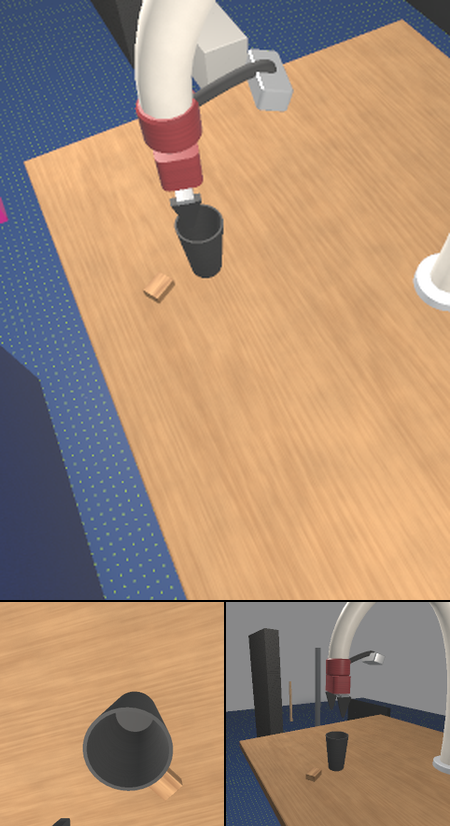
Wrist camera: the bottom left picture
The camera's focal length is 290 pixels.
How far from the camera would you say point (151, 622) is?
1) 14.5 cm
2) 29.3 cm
2) 29.3 cm
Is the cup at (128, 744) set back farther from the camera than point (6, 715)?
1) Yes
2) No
2) No
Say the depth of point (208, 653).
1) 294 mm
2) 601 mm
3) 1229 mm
1) 294 mm
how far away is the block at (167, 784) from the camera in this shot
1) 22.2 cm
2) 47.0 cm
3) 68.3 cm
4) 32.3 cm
4) 32.3 cm
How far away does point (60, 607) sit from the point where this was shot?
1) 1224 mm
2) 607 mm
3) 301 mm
3) 301 mm
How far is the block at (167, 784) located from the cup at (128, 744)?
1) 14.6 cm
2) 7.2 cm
2) 7.2 cm
